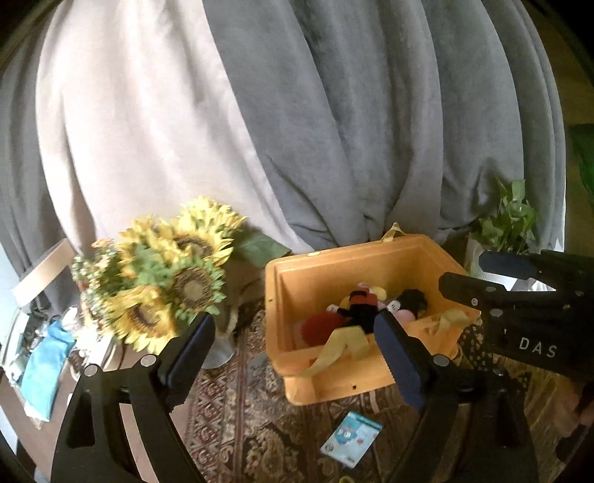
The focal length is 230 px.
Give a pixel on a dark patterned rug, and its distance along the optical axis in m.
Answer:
(260, 438), 0.242 m

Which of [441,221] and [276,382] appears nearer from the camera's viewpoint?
[276,382]

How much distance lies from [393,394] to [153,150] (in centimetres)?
55.8

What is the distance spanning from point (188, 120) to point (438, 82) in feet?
1.27

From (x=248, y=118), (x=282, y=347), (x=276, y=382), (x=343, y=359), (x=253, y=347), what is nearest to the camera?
(x=343, y=359)

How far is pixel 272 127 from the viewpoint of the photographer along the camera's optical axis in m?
0.33

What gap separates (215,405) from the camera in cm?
29.2

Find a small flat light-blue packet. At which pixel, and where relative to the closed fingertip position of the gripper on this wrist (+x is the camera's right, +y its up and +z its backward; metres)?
(351, 438), offset (0.071, -0.198, -0.078)

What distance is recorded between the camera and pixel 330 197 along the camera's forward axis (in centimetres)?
36.9

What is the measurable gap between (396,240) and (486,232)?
16.5 cm

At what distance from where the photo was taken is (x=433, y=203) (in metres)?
0.36

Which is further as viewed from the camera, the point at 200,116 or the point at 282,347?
the point at 200,116

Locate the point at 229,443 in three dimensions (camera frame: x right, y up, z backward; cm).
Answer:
(-9.4, -27.7, -23.4)

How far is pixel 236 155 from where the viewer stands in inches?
13.89

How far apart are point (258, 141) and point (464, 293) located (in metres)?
0.39

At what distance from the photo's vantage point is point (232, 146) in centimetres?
34.9

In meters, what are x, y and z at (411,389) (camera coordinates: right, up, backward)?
(0.043, -0.051, -0.065)

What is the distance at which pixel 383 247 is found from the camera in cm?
37.1

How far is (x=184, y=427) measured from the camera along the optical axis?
0.25 metres
